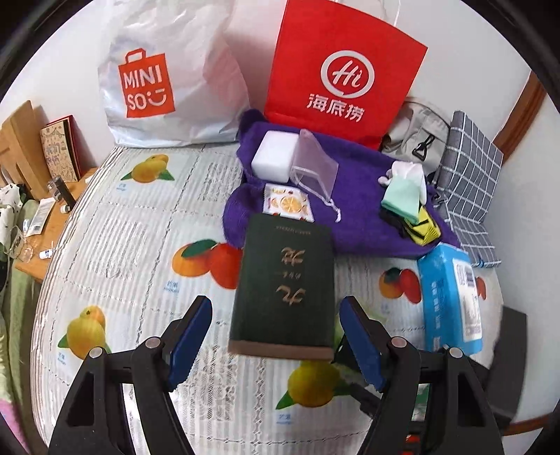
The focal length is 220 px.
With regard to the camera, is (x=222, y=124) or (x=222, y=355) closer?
(x=222, y=355)

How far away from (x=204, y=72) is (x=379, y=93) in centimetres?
26.6

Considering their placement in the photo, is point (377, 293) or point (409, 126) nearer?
point (377, 293)

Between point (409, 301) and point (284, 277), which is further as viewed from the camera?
point (409, 301)

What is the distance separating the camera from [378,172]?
1.189 ft

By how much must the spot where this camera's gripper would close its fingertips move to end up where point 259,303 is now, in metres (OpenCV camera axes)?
(-0.012, 0.008, 0.018)

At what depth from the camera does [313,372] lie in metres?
0.184

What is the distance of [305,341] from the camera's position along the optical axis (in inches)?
5.53

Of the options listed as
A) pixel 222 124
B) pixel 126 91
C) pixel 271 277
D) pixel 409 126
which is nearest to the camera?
pixel 271 277

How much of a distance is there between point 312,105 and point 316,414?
417 mm

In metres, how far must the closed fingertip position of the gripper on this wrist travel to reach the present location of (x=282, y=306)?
0.023

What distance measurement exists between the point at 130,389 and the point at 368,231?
0.343 m

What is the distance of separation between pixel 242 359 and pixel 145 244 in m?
0.164

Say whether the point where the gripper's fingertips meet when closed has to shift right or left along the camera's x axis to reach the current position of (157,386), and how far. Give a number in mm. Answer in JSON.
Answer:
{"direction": "left", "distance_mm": 38}

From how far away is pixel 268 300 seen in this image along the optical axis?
0.496 ft

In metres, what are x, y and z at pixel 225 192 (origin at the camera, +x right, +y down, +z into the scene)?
(-0.066, -0.067, 0.272)

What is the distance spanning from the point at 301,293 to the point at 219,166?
0.227m

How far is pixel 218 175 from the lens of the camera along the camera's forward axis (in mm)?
285

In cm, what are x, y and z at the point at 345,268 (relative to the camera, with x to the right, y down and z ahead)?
(8.3, 3.1, 25.0)

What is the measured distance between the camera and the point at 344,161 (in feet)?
1.162

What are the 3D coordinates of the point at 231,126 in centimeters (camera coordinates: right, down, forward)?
(-7.0, -18.3, 29.7)

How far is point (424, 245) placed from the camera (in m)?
0.276

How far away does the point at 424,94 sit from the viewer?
32.5cm

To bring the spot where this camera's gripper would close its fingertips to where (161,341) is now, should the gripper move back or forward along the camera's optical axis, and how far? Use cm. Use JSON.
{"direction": "back", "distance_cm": 5.9}

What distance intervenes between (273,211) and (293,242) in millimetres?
88

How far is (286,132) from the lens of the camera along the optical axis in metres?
0.321

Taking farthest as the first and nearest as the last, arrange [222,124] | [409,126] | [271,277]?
[409,126] → [222,124] → [271,277]
